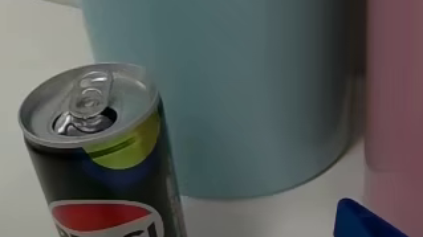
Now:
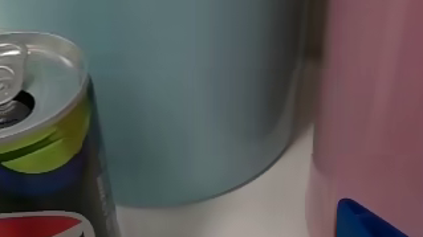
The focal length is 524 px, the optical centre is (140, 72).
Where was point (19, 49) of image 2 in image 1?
[106, 76]
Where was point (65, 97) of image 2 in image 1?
[140, 111]
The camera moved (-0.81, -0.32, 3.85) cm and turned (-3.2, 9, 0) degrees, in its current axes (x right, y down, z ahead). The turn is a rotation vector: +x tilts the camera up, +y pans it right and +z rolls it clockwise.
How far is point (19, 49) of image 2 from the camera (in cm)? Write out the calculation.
Same point in image 1: (106, 76)
Lens distortion: small
Corrected for the turn = (106, 76) rotated by (3.2, -9, 0) degrees = (22, 46)
Disparity in x = 22 − 19 = 3 px, too small to triangulate
Depth by eye ≈ 15.8 cm
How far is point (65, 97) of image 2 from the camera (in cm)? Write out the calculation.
Same point in image 1: (140, 111)
Lens distortion: small
Corrected for the turn = (140, 111) rotated by (3.2, -9, 0) degrees = (57, 82)
Disparity in y = 82 − 97 = -15 px
Pixels from centre = 82 − 72 = 10 px
Depth = (focal length × move down − pixels from centre × move ahead) ÷ disparity = (524 × (-0.32) − 10 × 3.85) ÷ (-15) = (-167.68 − 38.5) ÷ (-15) = -206.18 ÷ (-15) = 13.7 cm
